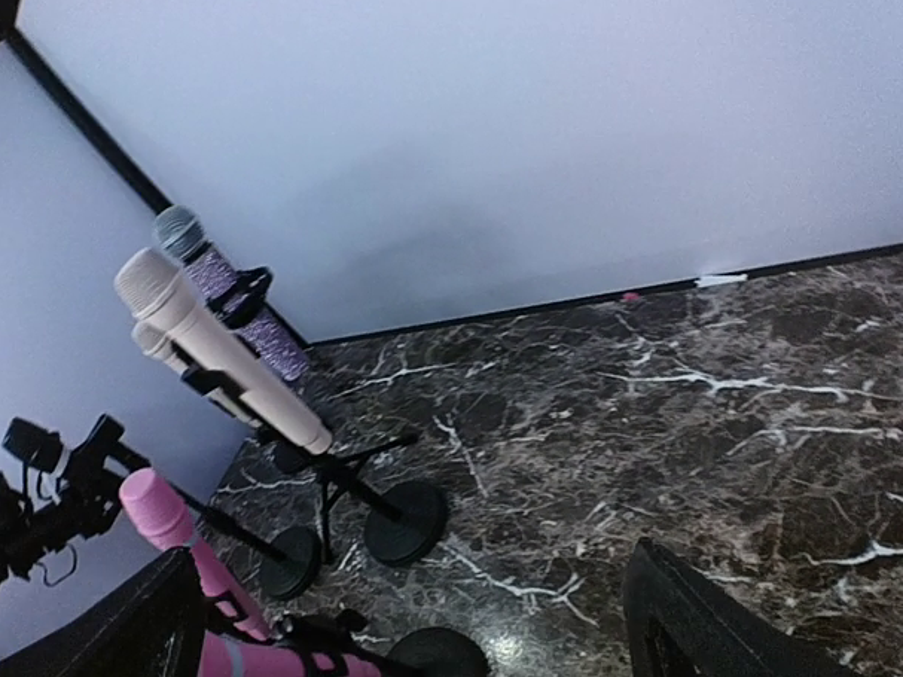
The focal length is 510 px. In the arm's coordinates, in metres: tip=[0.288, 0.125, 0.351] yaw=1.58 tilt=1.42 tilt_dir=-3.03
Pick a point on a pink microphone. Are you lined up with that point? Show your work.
Pink microphone: pixel (156, 512)
Going straight down, the gripper lands: below the image
Offset right in the image ≈ -0.280 m
Offset up in the image ≈ 0.142 m
Image right, in the arm's axes = (cos(yaw), sin(yaw)) = (cos(1.58), sin(1.58)) = (-0.009, 1.000)
Image up, in the arm's axes = (-sin(yaw), cos(yaw)) = (-1.000, -0.009)
Move = offset right × image right + offset up × image up = -0.280 × (-0.009, 1.000) + 0.142 × (-1.000, -0.009) = (-0.139, -0.281) m
Goal = tip + move = (0.288, 0.125) + (-0.139, -0.281) = (0.149, -0.156) m
Distance to move = √((-0.139)² + (-0.281)²) = 0.313 m
Lined up (within 0.02 m)? 0.313 ≥ 0.02, so no
